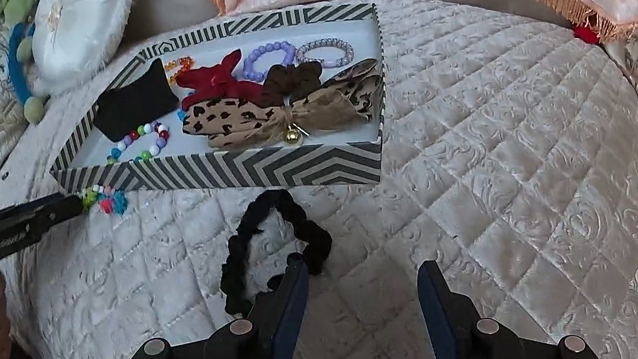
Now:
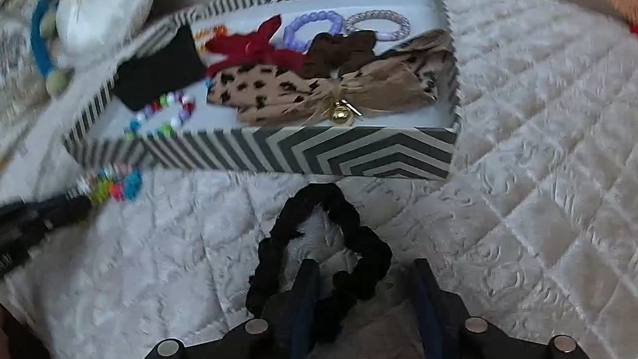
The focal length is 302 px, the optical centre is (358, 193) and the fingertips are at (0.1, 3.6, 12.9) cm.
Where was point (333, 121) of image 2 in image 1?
[287, 142]
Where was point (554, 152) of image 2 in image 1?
[474, 152]
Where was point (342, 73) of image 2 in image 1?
[292, 100]
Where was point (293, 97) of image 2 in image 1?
[253, 124]
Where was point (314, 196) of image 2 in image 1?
[269, 200]
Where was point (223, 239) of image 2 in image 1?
[200, 240]
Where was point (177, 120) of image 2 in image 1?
[155, 147]
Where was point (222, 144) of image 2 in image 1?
[197, 165]
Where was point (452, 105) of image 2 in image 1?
[379, 122]
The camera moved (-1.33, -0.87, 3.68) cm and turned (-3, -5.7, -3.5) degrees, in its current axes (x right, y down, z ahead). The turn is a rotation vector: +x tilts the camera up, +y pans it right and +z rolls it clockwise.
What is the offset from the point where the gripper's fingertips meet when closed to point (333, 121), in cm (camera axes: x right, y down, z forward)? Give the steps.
Match in image 1: (287, 142)
Lens distortion: too large to triangulate
Estimated depth ≈ 16.4 cm
Right of the camera = (x - centre x) · depth / focal length = (333 - 358) · 16.4 / 302 = -1.4 cm
Down from the camera = (y - centre y) · depth / focal length = (121 - 193) · 16.4 / 302 = -3.9 cm
From the fingertips = (right, down, depth) - fingertips = (-1.4, -3.9, 16.4) - (0.1, 3.6, 12.9) = (-1.5, -7.5, 3.5) cm
Would the fingertips close on that exact spot? no
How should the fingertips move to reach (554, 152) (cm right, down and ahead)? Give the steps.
Match in image 1: (474, 152)
Lens distortion: too large to triangulate
Estimated depth ≈ 14.7 cm
Right of the camera ≈ 11.4 cm
Down from the camera ≈ -2.4 cm
From the fingertips = (right, down, depth) - fingertips = (11.4, -2.4, 14.7) - (0.1, 3.6, 12.9) = (11.3, -6.0, 1.8) cm
Would the fingertips close on that exact spot? no
